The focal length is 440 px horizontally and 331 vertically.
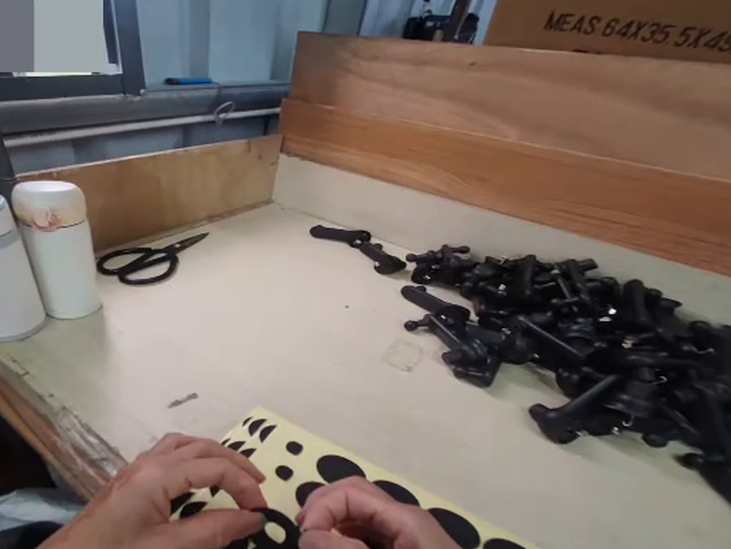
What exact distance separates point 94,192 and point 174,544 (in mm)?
486

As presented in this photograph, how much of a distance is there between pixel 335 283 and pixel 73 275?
327 millimetres

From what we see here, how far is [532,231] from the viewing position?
2.184ft

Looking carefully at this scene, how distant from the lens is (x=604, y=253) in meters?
0.63

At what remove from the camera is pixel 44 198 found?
1.090 ft

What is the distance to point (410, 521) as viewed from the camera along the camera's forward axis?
235mm

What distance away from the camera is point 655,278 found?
616 mm

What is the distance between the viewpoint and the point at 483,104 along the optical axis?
60.5cm

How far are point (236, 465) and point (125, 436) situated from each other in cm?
14.1

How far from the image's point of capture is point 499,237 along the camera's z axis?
0.68 meters

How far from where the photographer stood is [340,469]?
343 millimetres

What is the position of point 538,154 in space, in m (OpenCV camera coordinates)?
(0.200, -0.192, 0.605)

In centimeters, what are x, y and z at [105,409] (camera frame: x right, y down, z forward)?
(-22.4, 15.6, 33.9)

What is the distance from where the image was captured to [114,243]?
22.41 inches

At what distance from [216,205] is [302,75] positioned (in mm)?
290

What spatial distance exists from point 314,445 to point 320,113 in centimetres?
62.0

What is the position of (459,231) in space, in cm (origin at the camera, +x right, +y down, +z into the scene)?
(13.1, -8.4, 70.9)

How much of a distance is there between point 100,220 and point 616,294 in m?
0.64
